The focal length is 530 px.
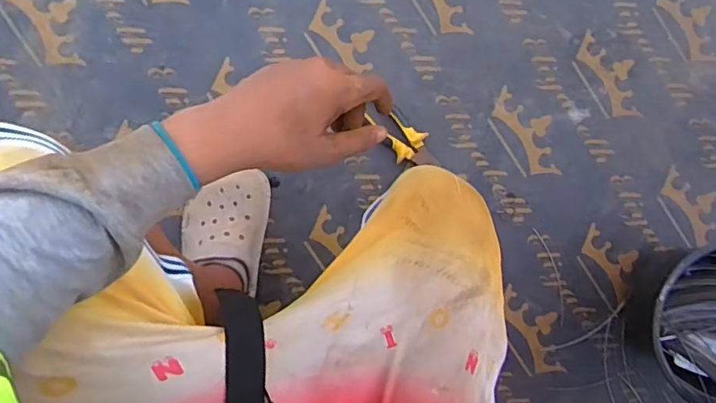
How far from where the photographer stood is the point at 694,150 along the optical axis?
0.892 m

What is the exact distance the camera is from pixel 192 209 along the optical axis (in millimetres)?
823

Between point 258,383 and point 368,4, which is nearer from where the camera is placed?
point 258,383

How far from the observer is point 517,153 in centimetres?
86.2

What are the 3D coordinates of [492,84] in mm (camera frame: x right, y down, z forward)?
(224, -194, 857)

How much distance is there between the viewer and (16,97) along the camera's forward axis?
847 mm

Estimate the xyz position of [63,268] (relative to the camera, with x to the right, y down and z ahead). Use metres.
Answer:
(-0.166, 0.038, 0.331)

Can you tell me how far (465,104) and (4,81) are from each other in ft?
2.257

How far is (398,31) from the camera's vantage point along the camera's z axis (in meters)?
0.851

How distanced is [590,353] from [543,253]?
192 mm

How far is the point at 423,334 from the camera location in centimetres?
50.6

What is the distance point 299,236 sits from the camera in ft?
2.832

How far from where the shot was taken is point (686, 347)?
733 millimetres

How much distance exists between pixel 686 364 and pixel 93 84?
3.233 ft

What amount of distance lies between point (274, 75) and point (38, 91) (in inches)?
24.69

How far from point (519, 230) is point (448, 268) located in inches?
15.30

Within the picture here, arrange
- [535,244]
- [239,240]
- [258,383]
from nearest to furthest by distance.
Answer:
[258,383] < [239,240] < [535,244]

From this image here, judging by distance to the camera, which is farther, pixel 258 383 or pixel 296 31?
pixel 296 31

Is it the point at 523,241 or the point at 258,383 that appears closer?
the point at 258,383

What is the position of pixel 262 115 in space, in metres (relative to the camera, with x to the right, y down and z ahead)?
(-0.062, -0.058, 0.367)

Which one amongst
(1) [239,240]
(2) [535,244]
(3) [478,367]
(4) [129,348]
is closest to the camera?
(4) [129,348]

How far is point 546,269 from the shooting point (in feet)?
2.848

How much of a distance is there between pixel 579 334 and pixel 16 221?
81.9cm
